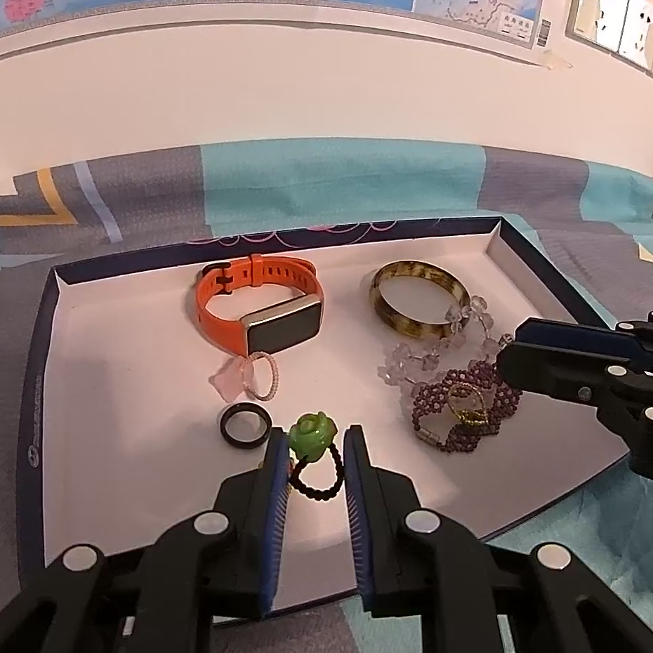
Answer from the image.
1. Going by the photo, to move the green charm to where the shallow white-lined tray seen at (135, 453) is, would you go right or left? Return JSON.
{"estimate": "left"}
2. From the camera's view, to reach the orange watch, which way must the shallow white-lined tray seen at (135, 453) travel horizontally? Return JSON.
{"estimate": "right"}
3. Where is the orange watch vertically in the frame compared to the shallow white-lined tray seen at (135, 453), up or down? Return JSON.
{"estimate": "up"}
